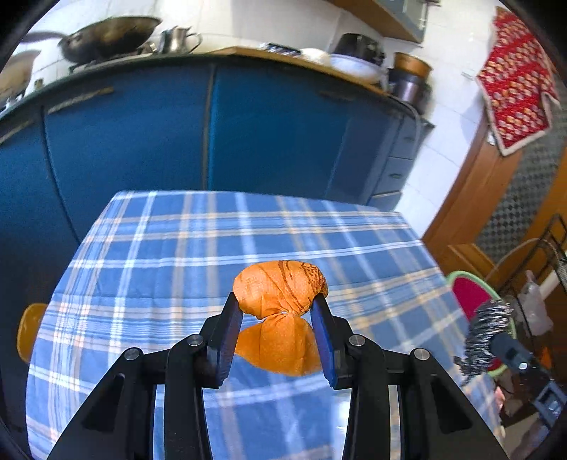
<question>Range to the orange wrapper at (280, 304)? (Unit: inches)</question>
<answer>4.2 inches</answer>
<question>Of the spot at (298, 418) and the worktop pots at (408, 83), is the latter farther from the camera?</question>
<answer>Yes</answer>
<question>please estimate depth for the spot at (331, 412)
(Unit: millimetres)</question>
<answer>143 millimetres</answer>
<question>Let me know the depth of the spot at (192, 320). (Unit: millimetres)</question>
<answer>190 millimetres</answer>
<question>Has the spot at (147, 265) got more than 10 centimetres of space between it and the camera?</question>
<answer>Yes</answer>
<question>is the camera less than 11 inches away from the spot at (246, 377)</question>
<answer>Yes</answer>
